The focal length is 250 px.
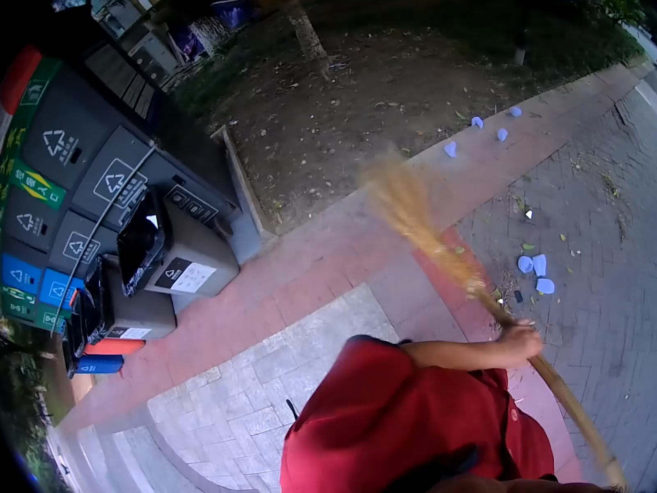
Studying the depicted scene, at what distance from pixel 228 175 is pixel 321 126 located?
926 mm

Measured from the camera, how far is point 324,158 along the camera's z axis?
5.869 ft

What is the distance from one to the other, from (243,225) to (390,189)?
1116mm

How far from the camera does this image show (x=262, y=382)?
56.91 inches

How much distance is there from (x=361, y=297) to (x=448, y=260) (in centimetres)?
75.1

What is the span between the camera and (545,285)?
1026mm

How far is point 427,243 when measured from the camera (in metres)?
0.793

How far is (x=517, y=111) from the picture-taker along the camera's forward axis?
146.3cm

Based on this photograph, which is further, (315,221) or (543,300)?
(315,221)

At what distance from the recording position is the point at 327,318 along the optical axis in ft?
4.658

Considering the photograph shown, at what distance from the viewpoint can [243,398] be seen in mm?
1456

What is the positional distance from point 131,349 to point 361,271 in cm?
274.5

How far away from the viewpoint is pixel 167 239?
103.4 centimetres

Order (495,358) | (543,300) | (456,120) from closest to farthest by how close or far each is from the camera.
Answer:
(495,358) → (543,300) → (456,120)

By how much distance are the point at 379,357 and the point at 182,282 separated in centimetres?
140.9

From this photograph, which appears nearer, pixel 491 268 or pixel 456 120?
pixel 491 268

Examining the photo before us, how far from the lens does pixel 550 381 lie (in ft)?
0.877

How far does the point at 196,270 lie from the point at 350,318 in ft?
3.085

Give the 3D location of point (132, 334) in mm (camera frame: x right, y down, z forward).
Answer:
(-1547, 667, 1444)

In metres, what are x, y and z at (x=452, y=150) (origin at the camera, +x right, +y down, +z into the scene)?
(0.837, -0.670, 1.497)

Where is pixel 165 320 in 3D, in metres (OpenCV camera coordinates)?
(-1.342, 0.585, 1.693)

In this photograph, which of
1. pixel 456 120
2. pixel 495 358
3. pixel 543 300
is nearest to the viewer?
pixel 495 358
